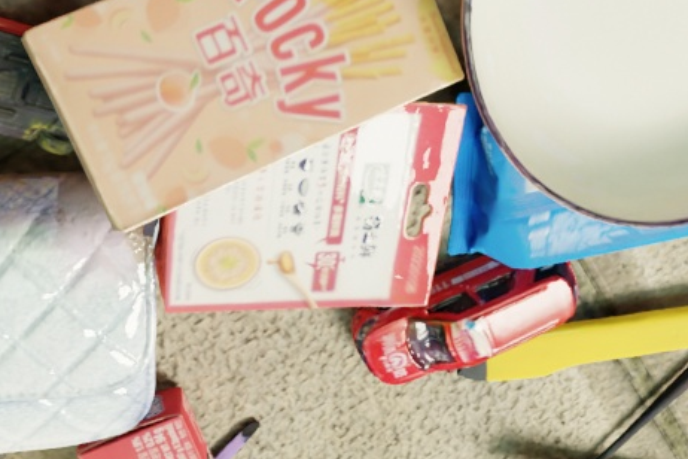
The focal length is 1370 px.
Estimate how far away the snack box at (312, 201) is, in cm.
62.1
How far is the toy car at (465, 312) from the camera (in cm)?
70.3
